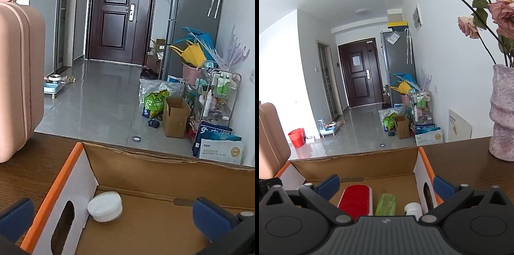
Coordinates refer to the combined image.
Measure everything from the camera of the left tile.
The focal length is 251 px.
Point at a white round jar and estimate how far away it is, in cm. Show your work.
Position in the image: (104, 206)
Endpoints: (88, 212), (122, 202)
Apparent span = √((122 - 88)² + (212 - 202)²) = 35 px
True span ≈ 4.1 cm
Distance = focal length × true span / apparent span = 251 × 4.1 / 35 = 29.4 cm
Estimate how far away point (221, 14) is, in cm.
234.7
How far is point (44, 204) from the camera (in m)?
0.212
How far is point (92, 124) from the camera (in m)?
2.256
